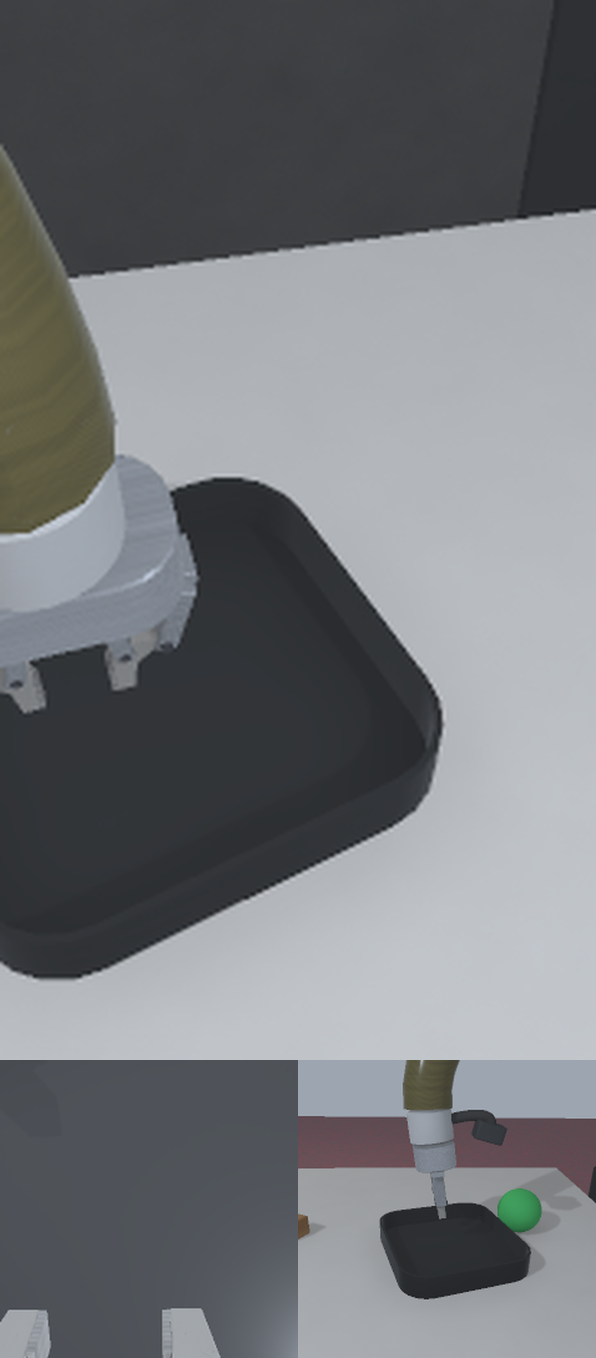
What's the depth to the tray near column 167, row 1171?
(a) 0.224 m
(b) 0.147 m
b
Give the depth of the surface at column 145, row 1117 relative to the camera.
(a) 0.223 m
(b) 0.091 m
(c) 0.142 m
c
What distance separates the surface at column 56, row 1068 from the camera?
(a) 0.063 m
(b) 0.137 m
b
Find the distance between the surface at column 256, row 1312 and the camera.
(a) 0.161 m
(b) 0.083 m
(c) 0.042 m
a
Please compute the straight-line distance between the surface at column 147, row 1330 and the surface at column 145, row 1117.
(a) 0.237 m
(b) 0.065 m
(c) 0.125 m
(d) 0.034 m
b
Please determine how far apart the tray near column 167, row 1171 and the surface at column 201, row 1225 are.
0.019 m
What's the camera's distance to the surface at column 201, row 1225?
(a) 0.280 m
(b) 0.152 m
b
